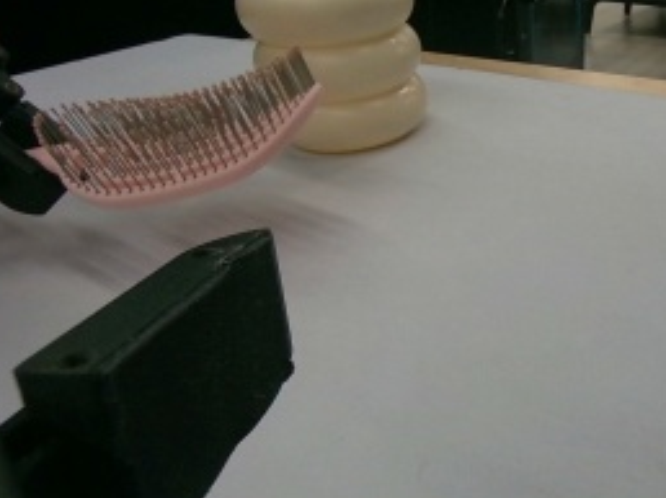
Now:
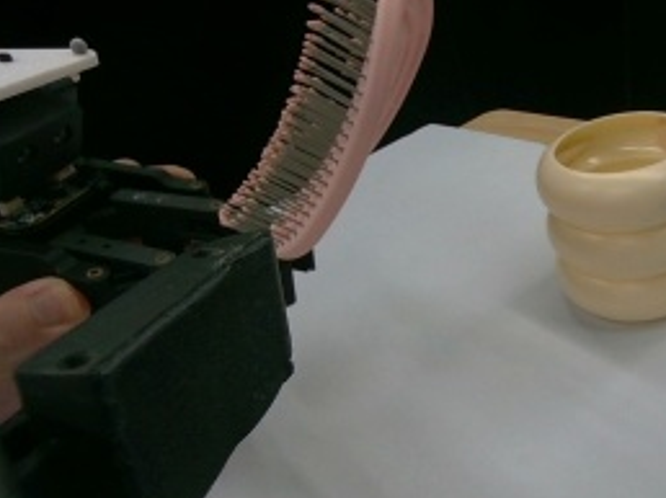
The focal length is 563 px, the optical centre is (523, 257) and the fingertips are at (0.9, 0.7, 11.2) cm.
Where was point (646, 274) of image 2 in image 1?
[352, 96]
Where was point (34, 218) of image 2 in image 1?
out of view
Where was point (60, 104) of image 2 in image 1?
out of view
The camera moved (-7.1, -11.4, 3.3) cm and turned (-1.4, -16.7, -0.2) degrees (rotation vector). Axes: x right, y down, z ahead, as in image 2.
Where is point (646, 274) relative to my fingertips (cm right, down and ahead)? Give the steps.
In image 1: (352, 96)
Lens distortion: small
With the camera's turn undone = (352, 96) rotated by (1.4, 16.7, 0.2) degrees = (521, 88)
Parallax in y = 88 - 274 = -186 px
Pixels from centre = 88 - 257 = -169 px
Depth = (focal length * move down - pixels from centre * move ahead) / parallax = (563 * (-11.4) - (-169) * 3.3) / (-186) = (-6418.2 - (-557.7)) / (-186) = -5860.5 / (-186) = 31.5 cm
Right of the camera = (x - centre x) * depth / focal length = (646 - 523) * 31.5 / 563 = 6.9 cm
Down from the camera = (y - centre y) * depth / focal length = (274 - 257) * 31.5 / 563 = 1.0 cm
From the fingertips = (right, down, depth) - fingertips = (6.9, 1.0, 31.5) - (0.9, 0.7, 11.2) = (6.0, 0.3, 20.3) cm
Would the fingertips close on that exact spot? no
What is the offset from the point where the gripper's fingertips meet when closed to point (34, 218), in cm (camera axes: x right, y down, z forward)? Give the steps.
In image 1: out of view, so can't triangulate
Depth ~ 21.8 cm
Right of the camera ~ -19.1 cm
Down from the camera ~ -1.5 cm
From the fingertips = (right, down, depth) - fingertips = (-19.1, -1.5, 21.8) - (0.9, 0.7, 11.2) = (-20.0, -2.2, 10.6) cm
Would the fingertips close on that exact spot? no
